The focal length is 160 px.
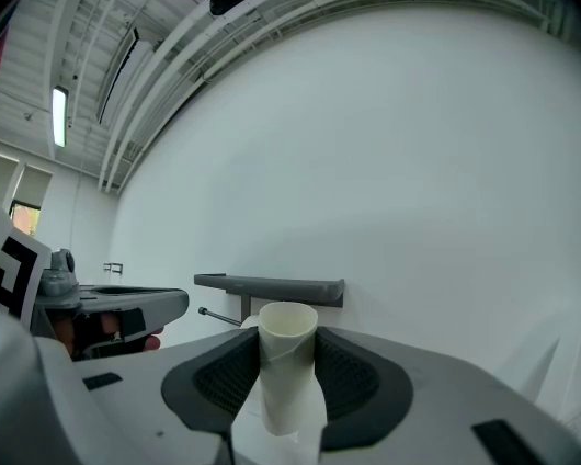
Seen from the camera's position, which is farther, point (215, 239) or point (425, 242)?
point (215, 239)

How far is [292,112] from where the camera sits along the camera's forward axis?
414 mm

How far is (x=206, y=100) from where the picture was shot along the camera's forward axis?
3.023 ft

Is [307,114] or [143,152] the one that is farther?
[143,152]

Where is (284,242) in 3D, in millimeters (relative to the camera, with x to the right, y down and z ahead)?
(-12, 21, 329)

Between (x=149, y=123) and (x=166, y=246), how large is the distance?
1.708m

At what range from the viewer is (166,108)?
118.5cm

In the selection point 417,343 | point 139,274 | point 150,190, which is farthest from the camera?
point 150,190

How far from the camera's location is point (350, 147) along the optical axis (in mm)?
302

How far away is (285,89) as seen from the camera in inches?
18.70

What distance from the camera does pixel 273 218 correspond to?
13.97 inches

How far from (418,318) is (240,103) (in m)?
0.899

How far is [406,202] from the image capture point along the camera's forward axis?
0.772ft

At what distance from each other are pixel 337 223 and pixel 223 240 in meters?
0.301

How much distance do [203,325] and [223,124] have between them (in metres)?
0.775

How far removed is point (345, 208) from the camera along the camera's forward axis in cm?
28.2

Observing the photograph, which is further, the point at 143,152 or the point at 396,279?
the point at 143,152

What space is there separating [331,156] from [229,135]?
1.463 ft

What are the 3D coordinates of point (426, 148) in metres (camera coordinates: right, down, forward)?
(0.241, -0.152, 0.231)

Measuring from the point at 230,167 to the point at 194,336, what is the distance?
549mm

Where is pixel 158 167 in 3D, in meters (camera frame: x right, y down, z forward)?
(-1.022, -0.526, 1.043)

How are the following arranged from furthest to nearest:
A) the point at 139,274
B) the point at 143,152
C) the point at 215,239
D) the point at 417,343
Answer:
the point at 143,152
the point at 139,274
the point at 215,239
the point at 417,343

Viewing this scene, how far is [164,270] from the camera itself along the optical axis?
1.938ft
